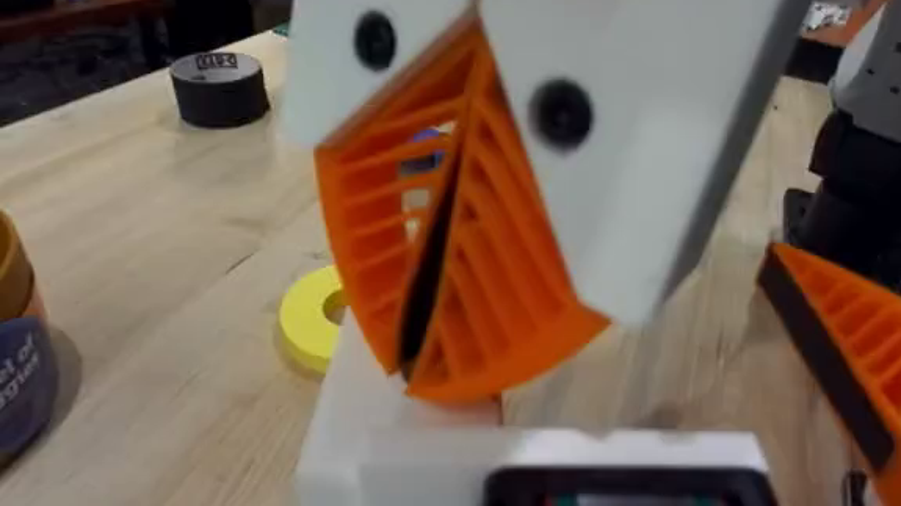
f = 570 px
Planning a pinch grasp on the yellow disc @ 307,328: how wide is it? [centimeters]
approximately 3.2 cm
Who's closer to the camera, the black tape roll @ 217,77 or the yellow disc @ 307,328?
the yellow disc
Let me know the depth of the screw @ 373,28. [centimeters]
approximately 12.0 cm
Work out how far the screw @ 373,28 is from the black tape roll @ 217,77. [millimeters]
approximately 517 mm
